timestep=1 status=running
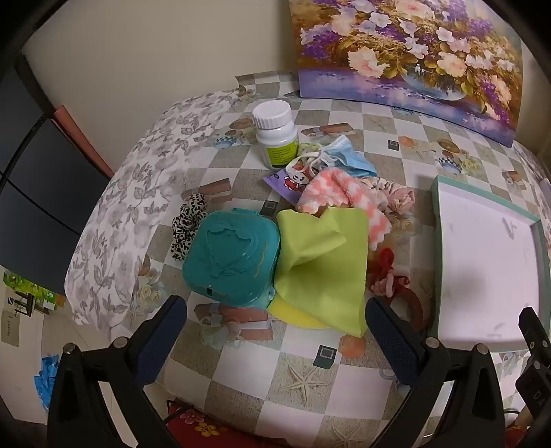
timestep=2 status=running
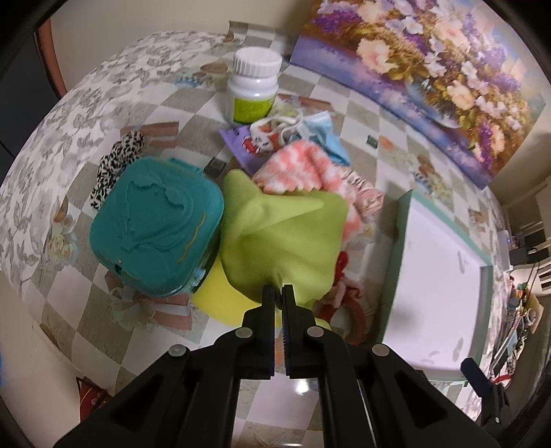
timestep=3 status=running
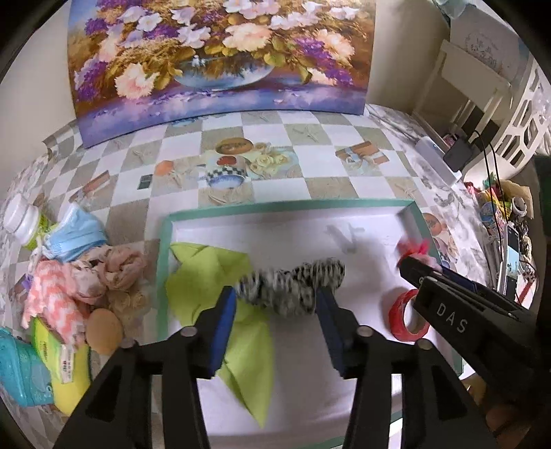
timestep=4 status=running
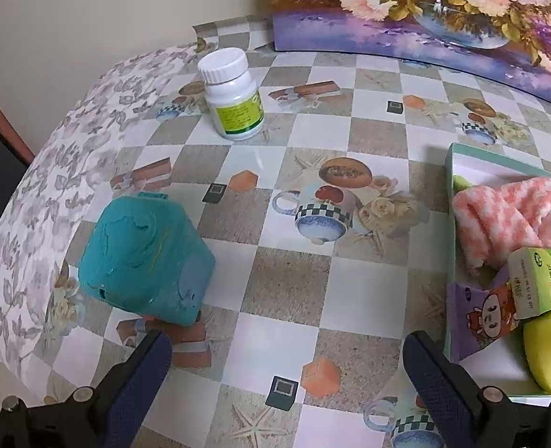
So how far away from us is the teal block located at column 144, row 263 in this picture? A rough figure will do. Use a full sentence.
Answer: Looking through the camera, the teal block located at column 144, row 263 is about 17 centimeters away.
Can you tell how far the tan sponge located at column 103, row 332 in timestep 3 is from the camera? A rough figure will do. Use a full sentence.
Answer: The distance between the lens and the tan sponge located at column 103, row 332 in timestep 3 is 14 centimeters.
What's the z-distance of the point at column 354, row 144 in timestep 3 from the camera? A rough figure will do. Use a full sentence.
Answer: Seen from the camera, the point at column 354, row 144 in timestep 3 lies at a depth of 31 centimeters.
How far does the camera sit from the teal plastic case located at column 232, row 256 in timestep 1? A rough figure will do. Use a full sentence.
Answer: The teal plastic case located at column 232, row 256 in timestep 1 appears at a camera distance of 17 centimeters.
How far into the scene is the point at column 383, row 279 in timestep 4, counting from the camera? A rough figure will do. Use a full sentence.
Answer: The point at column 383, row 279 in timestep 4 is at a depth of 23 centimeters.
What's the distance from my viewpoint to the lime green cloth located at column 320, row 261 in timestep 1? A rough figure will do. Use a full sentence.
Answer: The distance from the camera to the lime green cloth located at column 320, row 261 in timestep 1 is 19 centimeters.
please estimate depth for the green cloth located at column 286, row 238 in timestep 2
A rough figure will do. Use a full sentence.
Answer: The green cloth located at column 286, row 238 in timestep 2 lies at roughly 13 centimeters from the camera.
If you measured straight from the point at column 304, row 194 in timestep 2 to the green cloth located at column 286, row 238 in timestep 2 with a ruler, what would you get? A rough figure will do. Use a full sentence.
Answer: The vector from the point at column 304, row 194 in timestep 2 to the green cloth located at column 286, row 238 in timestep 2 has a length of 4 centimeters.
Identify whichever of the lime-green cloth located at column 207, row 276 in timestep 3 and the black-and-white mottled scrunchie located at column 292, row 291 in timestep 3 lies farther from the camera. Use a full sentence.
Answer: Comparing how far the lime-green cloth located at column 207, row 276 in timestep 3 and the black-and-white mottled scrunchie located at column 292, row 291 in timestep 3 are from the camera, the farther is the lime-green cloth.
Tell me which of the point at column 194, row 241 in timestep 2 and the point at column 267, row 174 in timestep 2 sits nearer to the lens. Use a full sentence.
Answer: Of the two, the point at column 194, row 241 in timestep 2 and the point at column 267, row 174 in timestep 2, the one nearest the camera is the point at column 194, row 241 in timestep 2.
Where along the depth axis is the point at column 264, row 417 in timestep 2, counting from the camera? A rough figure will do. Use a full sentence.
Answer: Seen from the camera, the point at column 264, row 417 in timestep 2 lies at a depth of 16 centimeters.
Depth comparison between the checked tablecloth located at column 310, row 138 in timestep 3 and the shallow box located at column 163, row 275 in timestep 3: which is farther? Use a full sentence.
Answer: Out of the checked tablecloth located at column 310, row 138 in timestep 3 and the shallow box located at column 163, row 275 in timestep 3, the one further from the camera is the checked tablecloth.
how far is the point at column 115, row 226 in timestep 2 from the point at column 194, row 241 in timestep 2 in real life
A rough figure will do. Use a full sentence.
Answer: A straight line from the point at column 194, row 241 in timestep 2 to the point at column 115, row 226 in timestep 2 would be 5 centimeters long.
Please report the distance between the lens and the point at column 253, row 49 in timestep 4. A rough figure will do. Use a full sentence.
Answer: Judging by eye, the point at column 253, row 49 in timestep 4 is 47 centimeters from the camera.
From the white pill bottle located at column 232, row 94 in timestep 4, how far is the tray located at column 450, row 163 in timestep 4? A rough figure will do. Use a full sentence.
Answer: The distance of the white pill bottle located at column 232, row 94 in timestep 4 from the tray located at column 450, row 163 in timestep 4 is about 22 centimeters.
